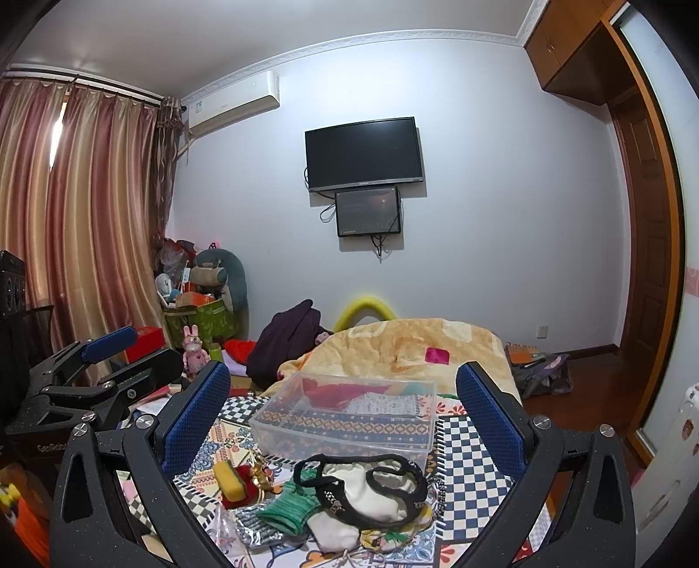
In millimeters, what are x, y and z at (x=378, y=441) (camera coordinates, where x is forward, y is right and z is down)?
(384, 58, 243)

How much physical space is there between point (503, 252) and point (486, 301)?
1.137ft

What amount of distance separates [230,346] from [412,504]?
1.28m

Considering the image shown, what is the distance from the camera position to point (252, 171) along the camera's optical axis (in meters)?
1.82

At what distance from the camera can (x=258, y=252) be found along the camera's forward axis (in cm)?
193.3

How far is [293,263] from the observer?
74.18 inches

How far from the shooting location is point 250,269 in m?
1.97

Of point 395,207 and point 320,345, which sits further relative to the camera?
point 395,207

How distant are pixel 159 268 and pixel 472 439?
7.724ft

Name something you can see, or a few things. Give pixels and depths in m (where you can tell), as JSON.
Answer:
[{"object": "yellow sponge", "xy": [230, 479], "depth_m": 0.269}, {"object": "beige quilt", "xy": [415, 350], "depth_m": 0.903}, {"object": "clear plastic box", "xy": [350, 413]}, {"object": "black strap", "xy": [371, 481], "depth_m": 0.264}]

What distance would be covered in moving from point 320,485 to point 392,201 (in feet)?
5.11

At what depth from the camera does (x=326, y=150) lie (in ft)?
5.23

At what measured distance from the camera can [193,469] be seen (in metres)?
0.32

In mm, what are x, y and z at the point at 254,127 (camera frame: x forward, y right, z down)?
(1745, -681, -1254)

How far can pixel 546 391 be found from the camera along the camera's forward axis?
46.72 inches

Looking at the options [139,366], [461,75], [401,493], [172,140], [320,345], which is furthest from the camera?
[172,140]

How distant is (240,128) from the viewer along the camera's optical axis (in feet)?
5.81

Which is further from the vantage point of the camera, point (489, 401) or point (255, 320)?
point (255, 320)
